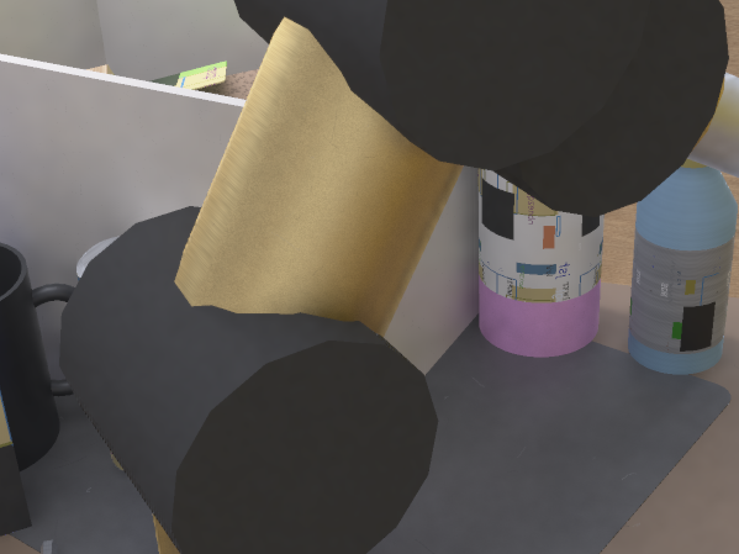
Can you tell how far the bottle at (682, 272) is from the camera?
0.794 meters
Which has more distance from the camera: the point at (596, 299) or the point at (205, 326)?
The point at (596, 299)
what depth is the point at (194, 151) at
0.694 meters
